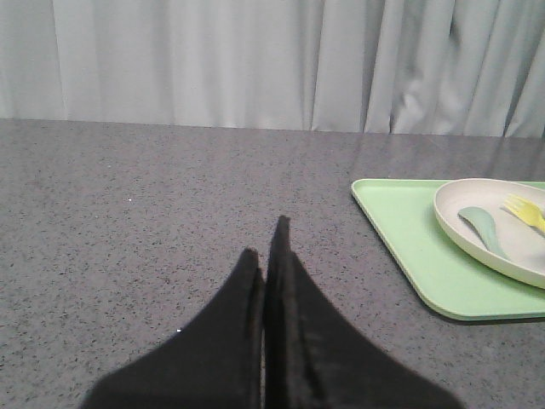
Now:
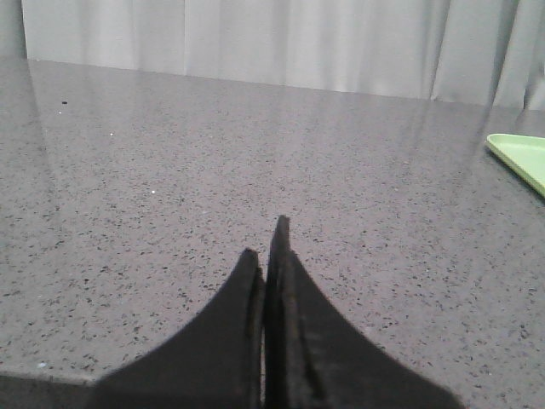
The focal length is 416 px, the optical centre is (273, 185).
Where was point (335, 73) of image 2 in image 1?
[222, 109]
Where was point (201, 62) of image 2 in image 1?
[82, 105]
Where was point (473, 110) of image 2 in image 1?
[347, 139]
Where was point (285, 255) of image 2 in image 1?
on the gripper
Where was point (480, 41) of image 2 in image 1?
[349, 76]
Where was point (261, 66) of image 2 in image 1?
[147, 106]
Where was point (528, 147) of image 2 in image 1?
[387, 187]
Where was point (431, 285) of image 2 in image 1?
hidden
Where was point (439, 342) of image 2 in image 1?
out of view
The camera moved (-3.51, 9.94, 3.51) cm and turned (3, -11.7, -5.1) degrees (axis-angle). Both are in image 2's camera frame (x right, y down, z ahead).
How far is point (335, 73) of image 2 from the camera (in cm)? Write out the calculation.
In image 1: (222, 109)
Lens distortion: small
Corrected for the turn = (222, 109) rotated by (-3, 11.7, 5.1) degrees = (313, 131)
Disparity in y = 131 - 73 = 58 px
Pixels from centre = 131 - 185 = -54 px
Depth = (focal length × move down - pixels from centre × move ahead) / disparity = (416 × 9.94 - (-54) × 3.51) / 58 = (4135.04 - (-189.54)) / 58 = 4324.58 / 58 = 74.6 cm
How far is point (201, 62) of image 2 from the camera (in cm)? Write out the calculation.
In image 1: (82, 105)
Lens distortion: small
Corrected for the turn = (82, 105) rotated by (-3, 11.7, 5.1) degrees = (185, 120)
Disparity in y = 120 - 62 = 58 px
Pixels from centre = 120 - 185 = -65 px
Depth = (focal length × move down - pixels from centre × move ahead) / disparity = (416 × 9.94 - (-65) × 3.51) / 58 = (4135.04 - (-228.15)) / 58 = 4363.19 / 58 = 75.2 cm
